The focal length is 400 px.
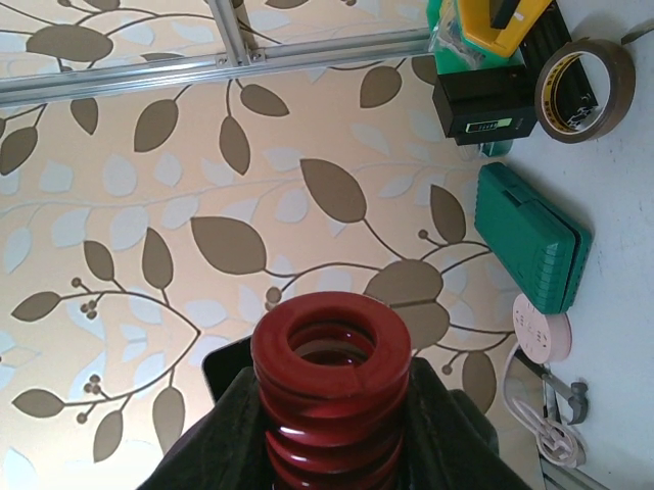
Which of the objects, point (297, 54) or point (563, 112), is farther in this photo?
point (297, 54)

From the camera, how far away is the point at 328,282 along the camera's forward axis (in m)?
0.679

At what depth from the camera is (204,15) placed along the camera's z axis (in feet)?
2.022

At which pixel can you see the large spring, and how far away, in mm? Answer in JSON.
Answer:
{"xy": [330, 352], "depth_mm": 91}

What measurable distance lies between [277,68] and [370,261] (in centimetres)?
38.9

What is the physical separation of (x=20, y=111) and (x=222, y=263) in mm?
477

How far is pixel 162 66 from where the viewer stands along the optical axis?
0.708m

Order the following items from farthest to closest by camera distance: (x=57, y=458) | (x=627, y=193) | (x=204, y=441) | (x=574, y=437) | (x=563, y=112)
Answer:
1. (x=57, y=458)
2. (x=574, y=437)
3. (x=563, y=112)
4. (x=627, y=193)
5. (x=204, y=441)

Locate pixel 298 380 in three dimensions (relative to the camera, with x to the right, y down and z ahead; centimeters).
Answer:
(-0.4, 2.4, 7.0)

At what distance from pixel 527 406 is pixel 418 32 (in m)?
0.658

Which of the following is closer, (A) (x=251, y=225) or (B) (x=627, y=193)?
(B) (x=627, y=193)

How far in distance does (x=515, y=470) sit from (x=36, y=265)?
0.882 metres

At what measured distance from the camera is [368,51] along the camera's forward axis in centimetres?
71.5

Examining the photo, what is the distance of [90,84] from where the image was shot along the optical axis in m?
0.716

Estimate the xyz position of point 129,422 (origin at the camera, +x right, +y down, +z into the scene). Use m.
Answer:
(-0.323, 0.296, 0.651)

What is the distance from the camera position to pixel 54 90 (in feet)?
2.333

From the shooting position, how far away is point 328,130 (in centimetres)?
71.4

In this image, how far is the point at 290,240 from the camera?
27.09 inches
